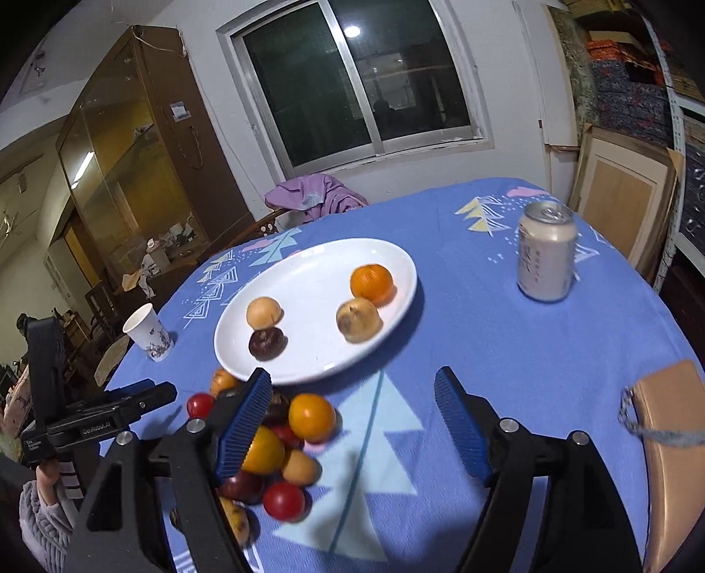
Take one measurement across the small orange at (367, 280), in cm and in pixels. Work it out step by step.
True span ≈ 5.0 cm
Opposite edges: (352, 274), (394, 292)
Apparent span = √((394 - 352)² + (292 - 274)²) = 46 px
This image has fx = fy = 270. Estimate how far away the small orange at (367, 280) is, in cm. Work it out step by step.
Depth = focal length · true span / apparent span = 270 · 5.0 / 46 = 29.3 cm
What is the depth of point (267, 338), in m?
0.28
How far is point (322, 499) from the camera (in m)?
0.16
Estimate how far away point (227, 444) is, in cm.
7.1
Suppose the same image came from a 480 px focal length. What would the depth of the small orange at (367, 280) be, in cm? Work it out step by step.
Depth = focal length · true span / apparent span = 480 · 5.0 / 46 = 52.2 cm
